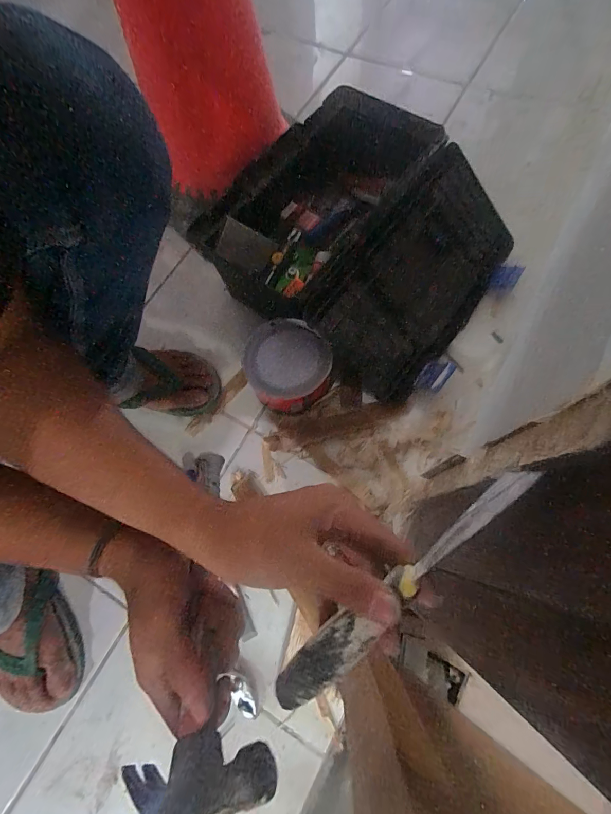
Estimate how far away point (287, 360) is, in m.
0.515
